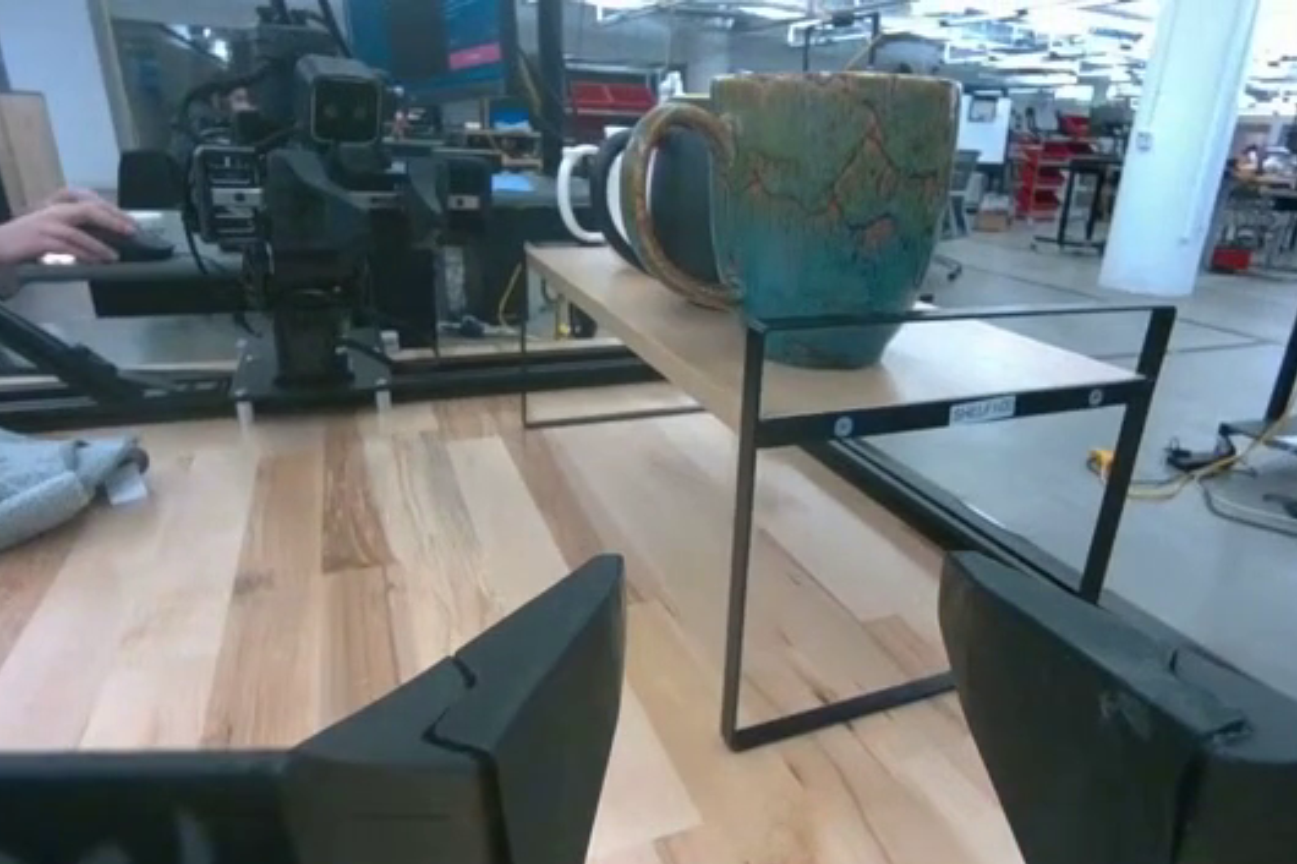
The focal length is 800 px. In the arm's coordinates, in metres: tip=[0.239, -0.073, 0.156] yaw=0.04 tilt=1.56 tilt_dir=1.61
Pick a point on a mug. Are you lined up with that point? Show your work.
Mug: pixel (833, 143)
Going straight down, the gripper lands: below the image
Error right in the image ≈ 0.031 m
Error up in the image ≈ 0.214 m
Image right, in the arm's axes = (cos(yaw), sin(yaw)) = (cos(0.04), sin(0.04)) = (0.999, 0.040)
Image up, in the arm's axes = (-sin(yaw), cos(yaw)) = (-0.040, 0.999)
Move = error right × image right + error up × image up = 0.031 × (0.999, 0.040) + 0.214 × (-0.040, 0.999) = (0.022, 0.215) m
Goal = tip + move = (0.239, -0.073) + (0.022, 0.215) = (0.261, 0.142) m
Length of the move = √(0.022² + 0.215²) = 0.216 m
Lined up (within 0.02 m)? 0.216 ≥ 0.02, so no
